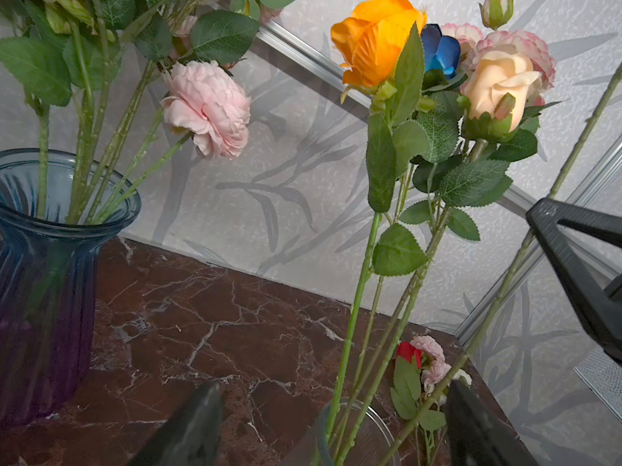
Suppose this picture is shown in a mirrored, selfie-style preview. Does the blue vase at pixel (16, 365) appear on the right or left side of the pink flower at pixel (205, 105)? Right.
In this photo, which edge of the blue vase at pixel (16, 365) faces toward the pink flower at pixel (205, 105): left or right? Right.
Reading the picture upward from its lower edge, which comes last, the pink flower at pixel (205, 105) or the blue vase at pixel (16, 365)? The pink flower.
